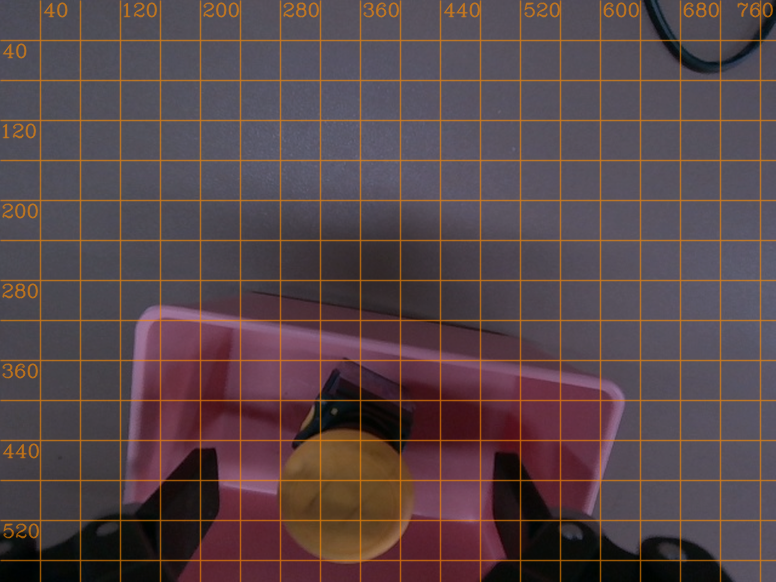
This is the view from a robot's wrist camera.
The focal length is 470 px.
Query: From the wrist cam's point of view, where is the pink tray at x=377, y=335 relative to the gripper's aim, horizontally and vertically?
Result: right by 0.3 inches and up by 1.9 inches
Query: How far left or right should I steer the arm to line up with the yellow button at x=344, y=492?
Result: left by 0.1 inches
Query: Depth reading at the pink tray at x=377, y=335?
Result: ~5.9 inches
